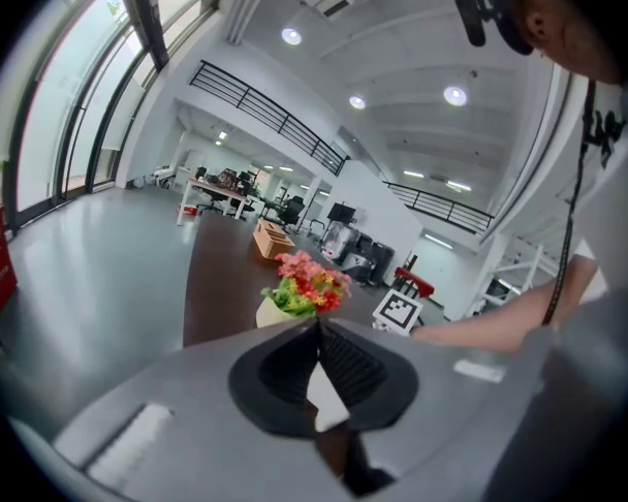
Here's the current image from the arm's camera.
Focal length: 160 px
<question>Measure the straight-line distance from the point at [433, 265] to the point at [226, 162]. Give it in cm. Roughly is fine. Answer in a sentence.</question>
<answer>The actual distance between the point at [433, 265] and the point at [226, 162] is close to 1031 cm.</answer>
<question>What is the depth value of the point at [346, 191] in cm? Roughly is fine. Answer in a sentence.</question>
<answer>The point at [346, 191] appears at a camera distance of 550 cm.</answer>
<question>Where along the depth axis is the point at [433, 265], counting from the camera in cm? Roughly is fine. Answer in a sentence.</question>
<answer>The distance between the lens and the point at [433, 265] is 502 cm.</answer>
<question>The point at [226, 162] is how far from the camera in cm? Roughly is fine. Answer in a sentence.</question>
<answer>The distance from the camera to the point at [226, 162] is 659 cm.</answer>
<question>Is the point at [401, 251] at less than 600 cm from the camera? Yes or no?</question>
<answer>Yes.</answer>
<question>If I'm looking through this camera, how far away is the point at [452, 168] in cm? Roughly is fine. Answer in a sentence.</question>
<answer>The distance between the lens and the point at [452, 168] is 519 cm.</answer>
